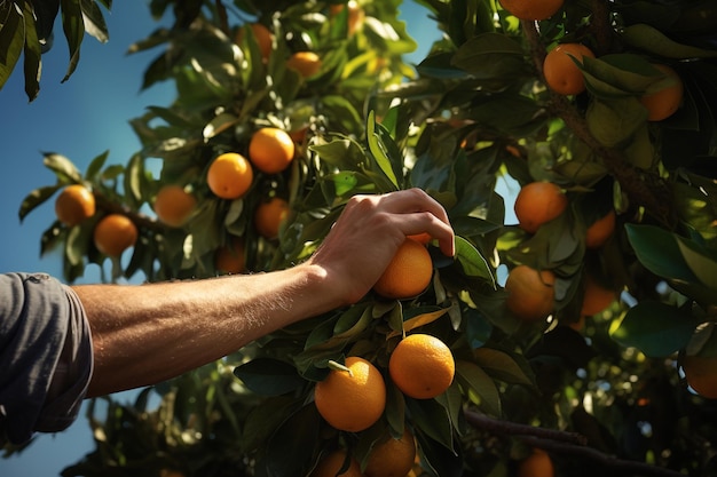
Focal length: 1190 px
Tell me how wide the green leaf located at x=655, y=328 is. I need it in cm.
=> about 5.8 centimeters
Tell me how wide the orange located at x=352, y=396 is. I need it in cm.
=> about 7.7 centimeters
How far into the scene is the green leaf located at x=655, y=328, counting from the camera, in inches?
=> about 48.3 inches
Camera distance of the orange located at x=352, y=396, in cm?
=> about 123.7 centimeters
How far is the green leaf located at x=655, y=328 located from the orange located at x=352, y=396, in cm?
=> about 32.2 centimeters
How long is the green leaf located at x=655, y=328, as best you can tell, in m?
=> about 0.088 meters
